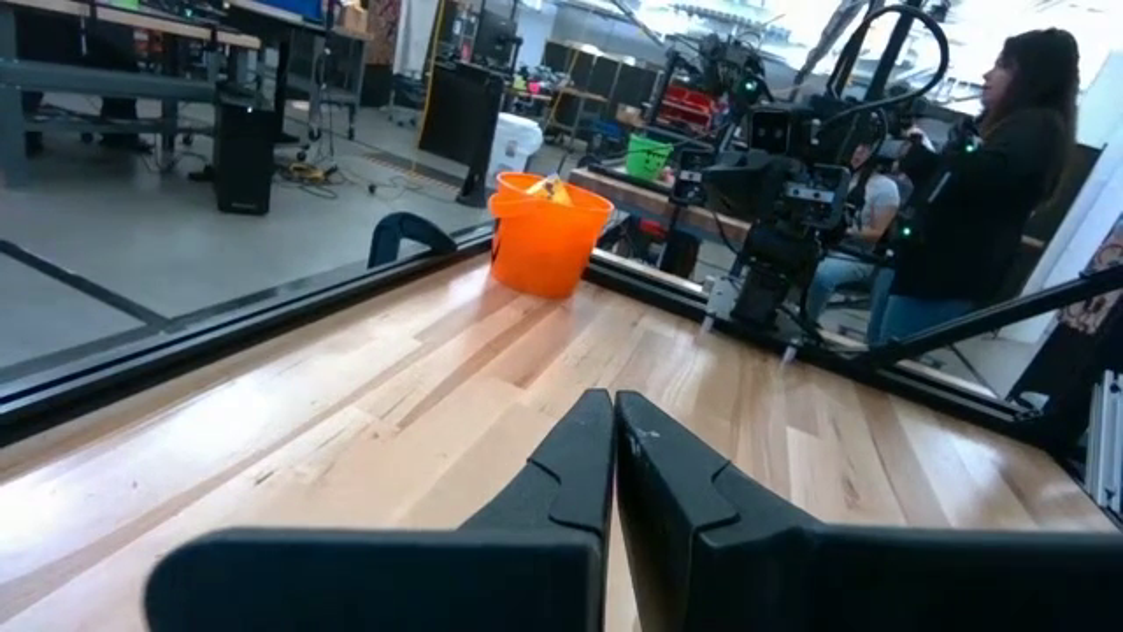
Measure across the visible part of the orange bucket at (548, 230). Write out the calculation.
Physical span ≈ 11.5 cm
Edge pixels: (497, 220), (590, 253)
Span in the image = √((590 - 497)² + (253 - 220)²) = 99 px
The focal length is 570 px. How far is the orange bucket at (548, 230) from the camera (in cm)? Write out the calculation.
Distance = focal length · physical span / span in the image = 570 · 11.5 / 99 = 66.2 cm
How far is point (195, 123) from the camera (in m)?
3.519
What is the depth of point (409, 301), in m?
0.566
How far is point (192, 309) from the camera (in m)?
2.100
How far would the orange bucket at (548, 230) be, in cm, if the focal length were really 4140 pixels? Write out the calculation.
Distance = focal length · physical span / span in the image = 4140 · 11.5 / 99 = 480.9 cm
